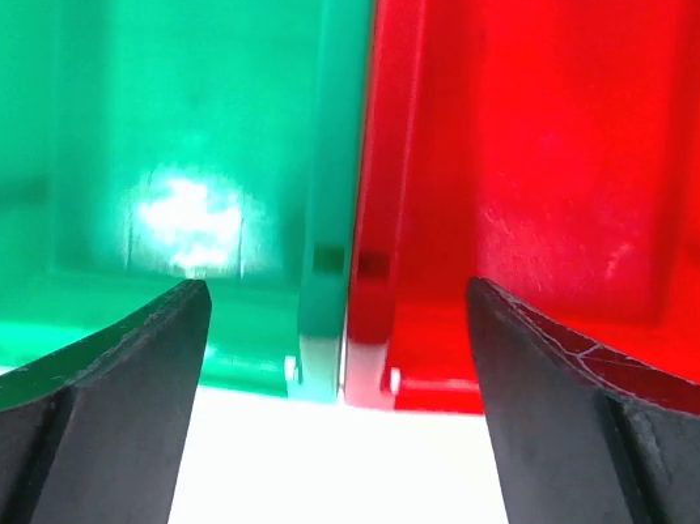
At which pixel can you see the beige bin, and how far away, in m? Beige bin not found.
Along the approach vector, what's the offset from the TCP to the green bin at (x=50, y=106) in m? 0.071
